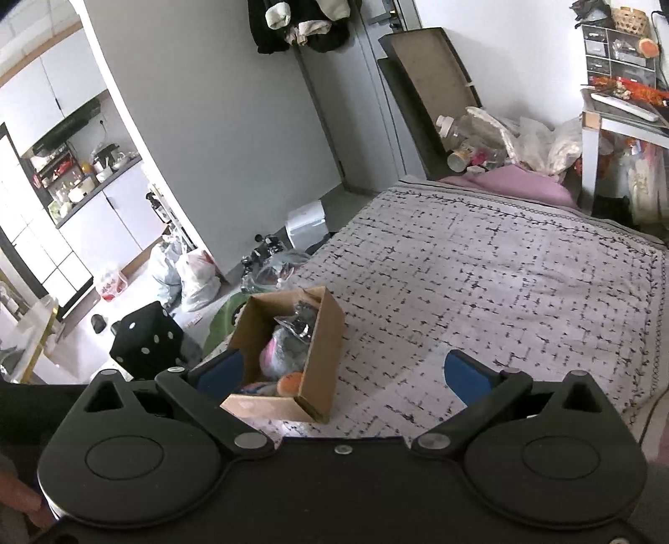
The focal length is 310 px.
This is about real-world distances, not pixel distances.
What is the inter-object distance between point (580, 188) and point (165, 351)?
161.2cm

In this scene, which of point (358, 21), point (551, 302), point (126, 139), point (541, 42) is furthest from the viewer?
point (126, 139)

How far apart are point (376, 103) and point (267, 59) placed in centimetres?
60.7

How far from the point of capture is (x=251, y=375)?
49.5 centimetres

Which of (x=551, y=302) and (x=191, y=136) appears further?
(x=191, y=136)

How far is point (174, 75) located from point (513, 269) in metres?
1.44

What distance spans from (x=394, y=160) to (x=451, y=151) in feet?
2.19

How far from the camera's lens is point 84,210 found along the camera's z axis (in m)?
1.75

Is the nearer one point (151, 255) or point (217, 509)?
point (217, 509)

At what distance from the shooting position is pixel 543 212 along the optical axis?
0.55 m

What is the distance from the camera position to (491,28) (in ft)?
2.30

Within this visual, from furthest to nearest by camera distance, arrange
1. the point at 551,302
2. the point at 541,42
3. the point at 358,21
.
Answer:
the point at 358,21
the point at 541,42
the point at 551,302

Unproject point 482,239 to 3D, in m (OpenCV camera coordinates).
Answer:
(0.273, -0.071, 0.570)

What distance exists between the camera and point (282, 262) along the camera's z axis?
142.0 cm

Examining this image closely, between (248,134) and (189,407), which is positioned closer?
(189,407)

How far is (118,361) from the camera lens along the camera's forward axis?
3.585 ft

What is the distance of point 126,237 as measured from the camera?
2.07 m

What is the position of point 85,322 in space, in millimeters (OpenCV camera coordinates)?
(-2127, 386, 1903)

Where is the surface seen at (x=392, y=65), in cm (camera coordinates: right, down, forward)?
(14.0, -59.4, 73.5)

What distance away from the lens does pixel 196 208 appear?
1329 mm

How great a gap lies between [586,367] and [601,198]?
760 millimetres

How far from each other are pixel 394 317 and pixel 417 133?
57.9cm

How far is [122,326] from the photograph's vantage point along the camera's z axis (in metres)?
1.20
